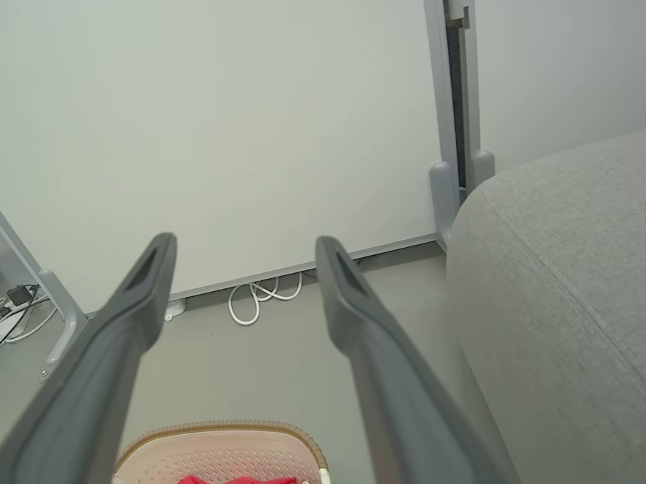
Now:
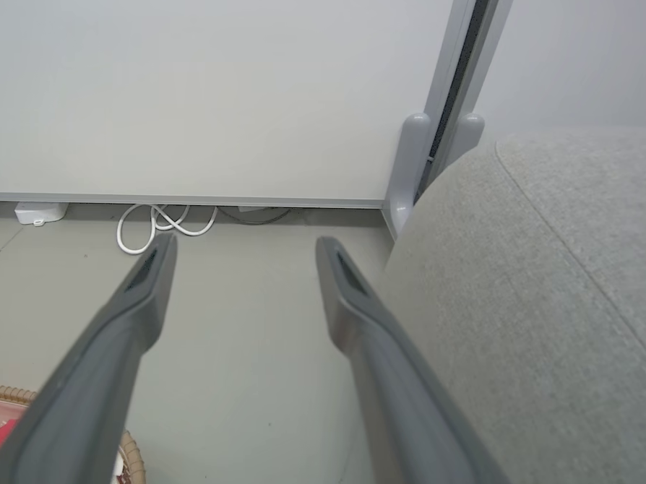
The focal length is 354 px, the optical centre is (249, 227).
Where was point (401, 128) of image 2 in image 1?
[428, 175]
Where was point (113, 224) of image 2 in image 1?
[224, 305]
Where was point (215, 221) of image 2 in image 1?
[303, 284]
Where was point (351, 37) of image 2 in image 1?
[368, 129]
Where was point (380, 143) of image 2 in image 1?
[416, 191]
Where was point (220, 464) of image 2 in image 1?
[365, 465]
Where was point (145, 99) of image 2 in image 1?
[234, 209]
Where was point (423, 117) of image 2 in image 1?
[443, 164]
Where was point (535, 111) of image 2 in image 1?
[532, 132]
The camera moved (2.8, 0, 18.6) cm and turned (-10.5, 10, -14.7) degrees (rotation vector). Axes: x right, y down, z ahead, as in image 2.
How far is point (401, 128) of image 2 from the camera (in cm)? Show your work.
Match in image 1: (428, 175)
Lens distortion: small
With the camera's turn undone = (428, 175) rotated by (10.5, -10, 14.7) degrees = (376, 152)
Parallax in x = 376 - 401 = -25 px
Pixels from centre = 376 - 249 = 127 px
Depth = (focal length * move right - pixels from centre * move ahead) / parallax = (354 * 2.8 - 127 * 18.6) / (-25) = (991.2 - 2362.2) / (-25) = -1371 / (-25) = 54.8 cm
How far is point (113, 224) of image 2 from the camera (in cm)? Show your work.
Match in image 1: (224, 305)
Lens distortion: small
With the camera's turn undone = (224, 305) rotated by (10.5, -10, 14.7) degrees = (151, 224)
Parallax in x = 151 - 113 = 38 px
Pixels from centre = 151 - 249 = -98 px
Depth = (focal length * move right - pixels from centre * move ahead) / parallax = (354 * 2.8 - (-98) * 18.6) / 38 = (991.2 - (-1822.8)) / 38 = 2814 / 38 = 74.1 cm
